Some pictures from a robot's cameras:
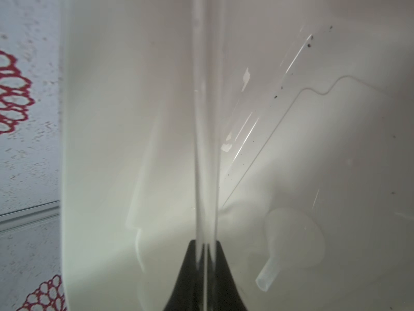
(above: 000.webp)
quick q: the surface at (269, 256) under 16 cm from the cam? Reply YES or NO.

NO

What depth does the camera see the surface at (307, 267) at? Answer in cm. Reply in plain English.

The distance between the camera and the surface at (307, 267) comes out to 18.4 cm.

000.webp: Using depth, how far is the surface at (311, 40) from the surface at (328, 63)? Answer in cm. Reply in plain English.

The estimated distance from the surface at (328, 63) to the surface at (311, 40) is 2.4 cm.

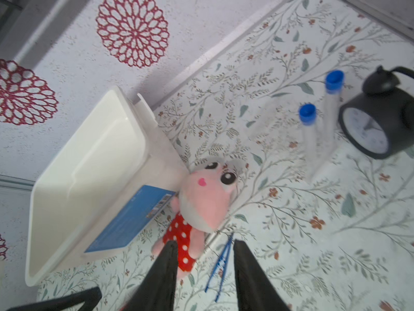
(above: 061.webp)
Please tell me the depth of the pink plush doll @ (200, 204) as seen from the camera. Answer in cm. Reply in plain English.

In this image, the depth of the pink plush doll @ (200, 204) is roughly 28.5 cm.

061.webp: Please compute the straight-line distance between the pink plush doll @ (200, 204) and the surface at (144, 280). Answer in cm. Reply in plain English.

Going straight from the pink plush doll @ (200, 204) to the surface at (144, 280) covers 22.1 cm.

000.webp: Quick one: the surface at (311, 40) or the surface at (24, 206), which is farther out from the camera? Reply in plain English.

Of the pair the surface at (24, 206) and the surface at (311, 40), the one farther out is the surface at (24, 206).

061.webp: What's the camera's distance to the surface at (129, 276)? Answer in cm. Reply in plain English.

The range from the camera to the surface at (129, 276) is 41.3 cm.

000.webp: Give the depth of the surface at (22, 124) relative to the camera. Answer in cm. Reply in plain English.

Measured from the camera, the surface at (22, 124) is 26.2 cm away.

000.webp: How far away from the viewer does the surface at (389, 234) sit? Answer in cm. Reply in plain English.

From the lens, the surface at (389, 234) is about 14.0 cm away.

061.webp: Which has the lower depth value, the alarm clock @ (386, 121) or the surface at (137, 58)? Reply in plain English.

Checking the alarm clock @ (386, 121) against the surface at (137, 58), the one with less depth is the alarm clock @ (386, 121).

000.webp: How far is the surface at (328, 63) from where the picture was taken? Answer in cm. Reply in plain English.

The surface at (328, 63) sits 14.8 cm from the camera.

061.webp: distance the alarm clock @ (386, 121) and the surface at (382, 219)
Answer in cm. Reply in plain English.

A straight line from the alarm clock @ (386, 121) to the surface at (382, 219) would be 12.9 cm long.

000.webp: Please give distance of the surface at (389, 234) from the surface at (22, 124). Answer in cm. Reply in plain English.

The surface at (389, 234) and the surface at (22, 124) sit about 45.7 cm from each other.

